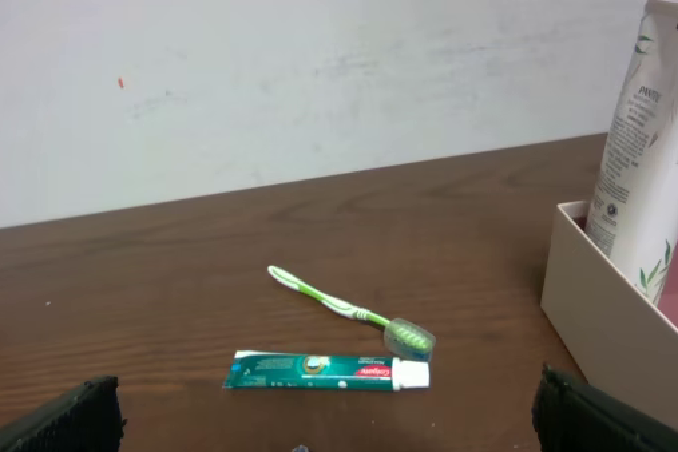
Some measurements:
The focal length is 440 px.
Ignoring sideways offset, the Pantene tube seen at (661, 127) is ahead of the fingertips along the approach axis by 143 millimeters.
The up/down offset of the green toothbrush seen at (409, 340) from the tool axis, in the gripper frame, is 125 millimeters down.
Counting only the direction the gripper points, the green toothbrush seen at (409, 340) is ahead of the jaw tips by 174 millimeters.
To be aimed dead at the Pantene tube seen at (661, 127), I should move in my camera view up.
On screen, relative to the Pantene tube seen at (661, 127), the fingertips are lower.
